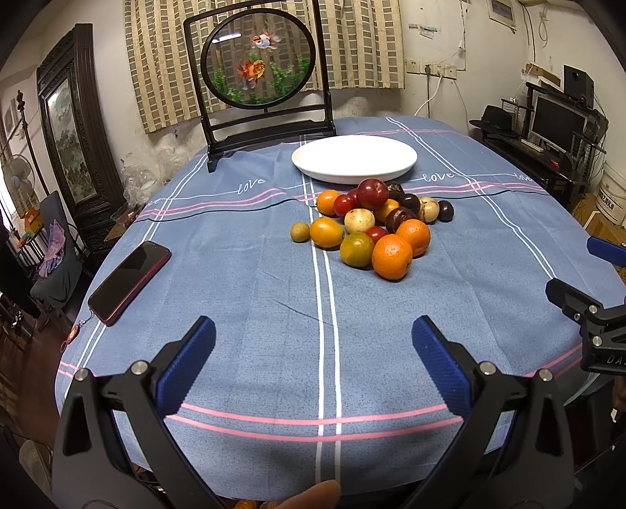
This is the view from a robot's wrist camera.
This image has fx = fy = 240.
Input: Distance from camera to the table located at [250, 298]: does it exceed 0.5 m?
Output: No.
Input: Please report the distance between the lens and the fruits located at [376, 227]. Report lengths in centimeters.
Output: 27.7 cm.
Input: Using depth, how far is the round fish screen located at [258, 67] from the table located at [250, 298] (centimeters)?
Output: 57.2 cm.
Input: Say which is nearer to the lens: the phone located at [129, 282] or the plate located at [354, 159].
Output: The phone.
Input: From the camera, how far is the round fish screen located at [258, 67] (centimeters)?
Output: 47.8 cm.
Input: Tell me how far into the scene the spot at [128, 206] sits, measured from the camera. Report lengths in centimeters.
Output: 109.6 cm.
